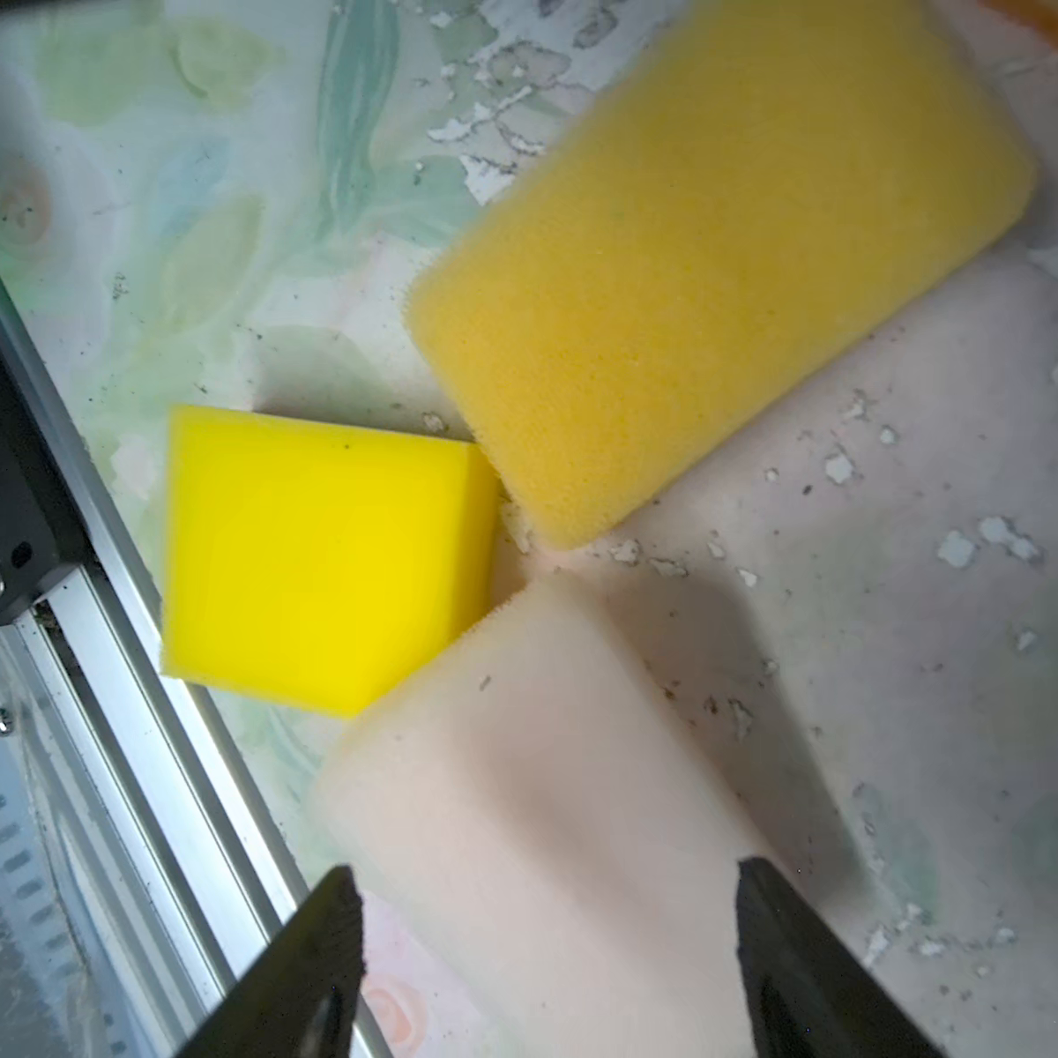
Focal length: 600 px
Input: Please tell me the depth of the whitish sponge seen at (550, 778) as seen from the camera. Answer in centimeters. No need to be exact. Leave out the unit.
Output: 13
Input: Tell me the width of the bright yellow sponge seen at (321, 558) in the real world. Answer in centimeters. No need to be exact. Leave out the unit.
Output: 9
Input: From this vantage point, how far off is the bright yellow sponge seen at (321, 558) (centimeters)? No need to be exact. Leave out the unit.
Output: 15
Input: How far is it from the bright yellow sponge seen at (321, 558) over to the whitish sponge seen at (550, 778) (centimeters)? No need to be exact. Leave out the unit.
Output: 7
